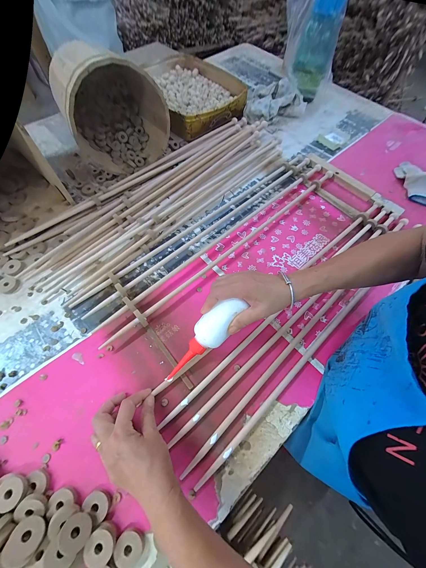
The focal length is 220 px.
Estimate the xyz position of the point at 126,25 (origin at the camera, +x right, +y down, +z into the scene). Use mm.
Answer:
(-723, -2148, 1795)

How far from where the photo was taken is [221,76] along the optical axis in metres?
0.746

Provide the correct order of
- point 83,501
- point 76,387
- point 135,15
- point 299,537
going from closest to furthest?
point 83,501 → point 76,387 → point 299,537 → point 135,15

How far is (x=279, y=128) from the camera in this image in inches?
27.90

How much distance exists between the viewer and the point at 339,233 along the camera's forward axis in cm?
52.4

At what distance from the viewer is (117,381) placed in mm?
369

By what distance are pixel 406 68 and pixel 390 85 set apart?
77 mm

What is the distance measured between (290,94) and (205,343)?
2.719 ft

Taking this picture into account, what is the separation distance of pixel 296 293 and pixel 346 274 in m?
0.079

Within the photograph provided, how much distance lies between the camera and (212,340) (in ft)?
1.141

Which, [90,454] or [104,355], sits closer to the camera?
[90,454]

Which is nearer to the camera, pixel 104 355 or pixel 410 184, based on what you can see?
pixel 104 355

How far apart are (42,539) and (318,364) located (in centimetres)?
45.3

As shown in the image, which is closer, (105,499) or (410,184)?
(105,499)

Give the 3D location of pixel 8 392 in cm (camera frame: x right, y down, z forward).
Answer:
(-33.3, 17.7, 35.0)

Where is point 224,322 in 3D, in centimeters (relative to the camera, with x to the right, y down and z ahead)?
(1.8, 6.2, 34.9)

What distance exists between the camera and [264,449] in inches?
13.10

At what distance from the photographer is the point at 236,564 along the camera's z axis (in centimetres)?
22.7

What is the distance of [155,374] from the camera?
1.238 feet

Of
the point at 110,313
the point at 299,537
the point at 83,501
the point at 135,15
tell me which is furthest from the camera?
the point at 135,15

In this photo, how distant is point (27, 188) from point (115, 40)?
1.746 metres

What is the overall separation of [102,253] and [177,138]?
44.5cm

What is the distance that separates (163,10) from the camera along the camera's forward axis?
181.1 centimetres
